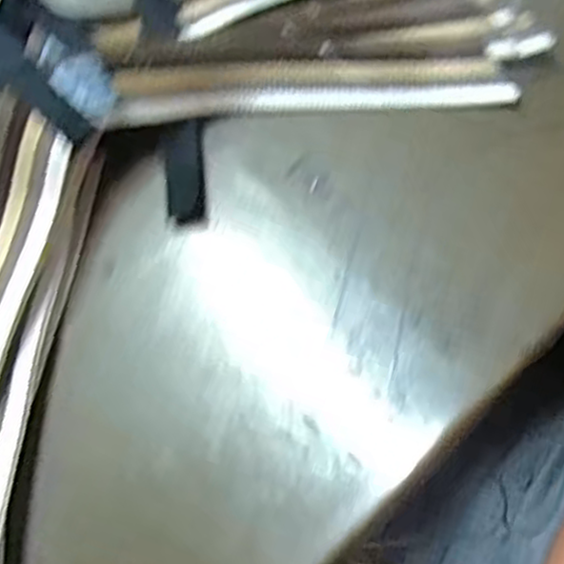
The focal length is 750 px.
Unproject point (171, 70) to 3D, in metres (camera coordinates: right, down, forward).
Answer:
(-0.047, -0.094, 0.340)

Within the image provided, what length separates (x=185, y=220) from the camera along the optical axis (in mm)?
348

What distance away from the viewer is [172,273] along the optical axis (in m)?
0.346

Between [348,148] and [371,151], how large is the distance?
0.011 metres

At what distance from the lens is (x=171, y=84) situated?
34.0 centimetres

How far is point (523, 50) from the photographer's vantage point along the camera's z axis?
0.331m

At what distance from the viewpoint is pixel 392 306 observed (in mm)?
332

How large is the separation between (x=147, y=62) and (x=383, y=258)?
13.4cm

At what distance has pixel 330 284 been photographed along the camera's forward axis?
0.338 metres

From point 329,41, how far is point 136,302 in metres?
0.148

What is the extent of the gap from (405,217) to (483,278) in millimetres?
46

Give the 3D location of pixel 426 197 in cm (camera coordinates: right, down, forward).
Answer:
(6.8, -4.0, 34.2)

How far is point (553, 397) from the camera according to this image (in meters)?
0.440

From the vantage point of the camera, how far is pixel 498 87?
335 millimetres

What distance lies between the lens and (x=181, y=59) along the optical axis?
0.341 m

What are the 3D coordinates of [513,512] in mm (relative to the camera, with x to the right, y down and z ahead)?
(130, 128, 412)
